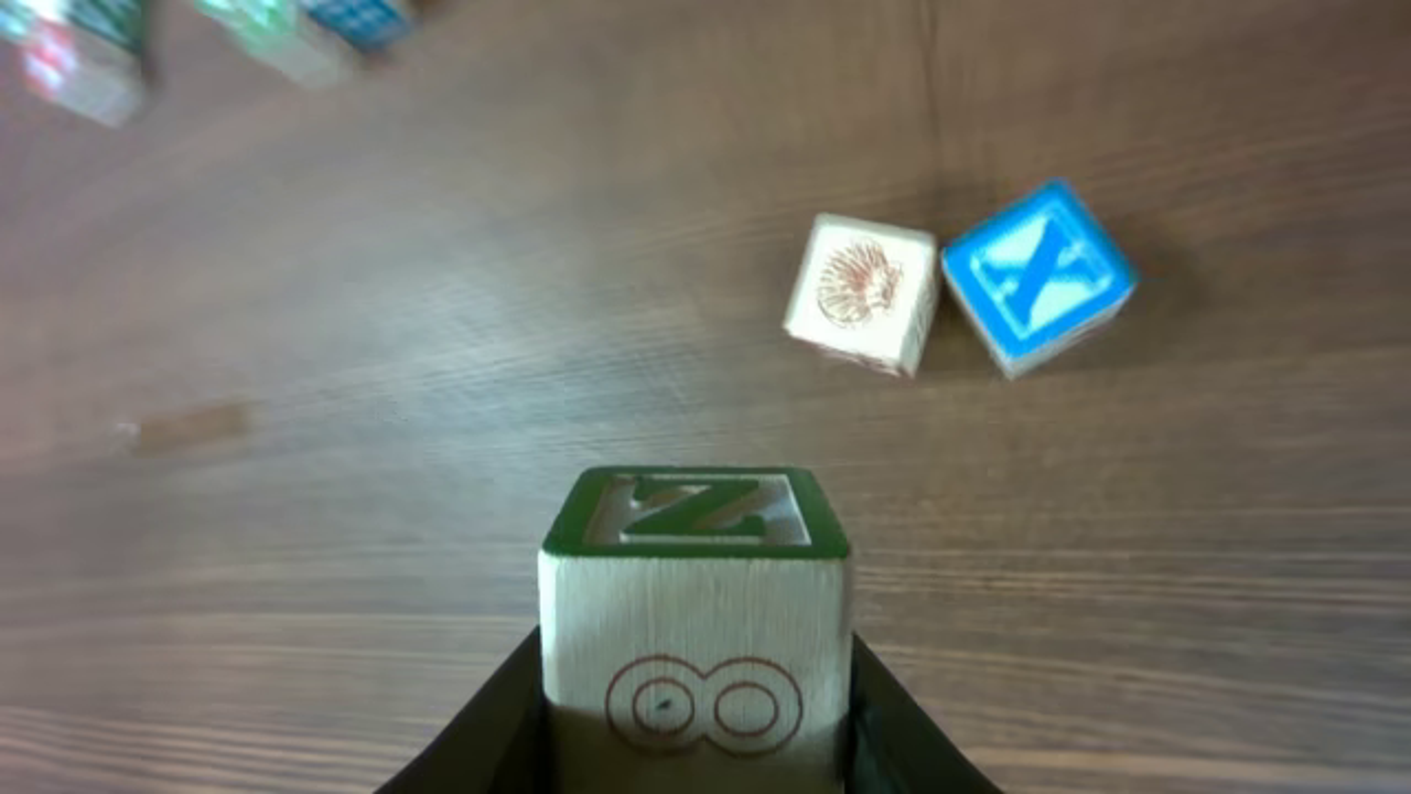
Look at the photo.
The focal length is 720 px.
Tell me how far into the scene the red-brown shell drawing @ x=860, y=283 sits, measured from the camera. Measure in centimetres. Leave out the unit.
17.6
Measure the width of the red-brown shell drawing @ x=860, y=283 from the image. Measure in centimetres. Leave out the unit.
2.0
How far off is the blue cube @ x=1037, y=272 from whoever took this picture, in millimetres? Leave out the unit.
160
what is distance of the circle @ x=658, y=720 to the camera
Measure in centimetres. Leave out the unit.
7.5
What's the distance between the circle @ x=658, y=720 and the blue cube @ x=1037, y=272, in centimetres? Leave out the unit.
13.2
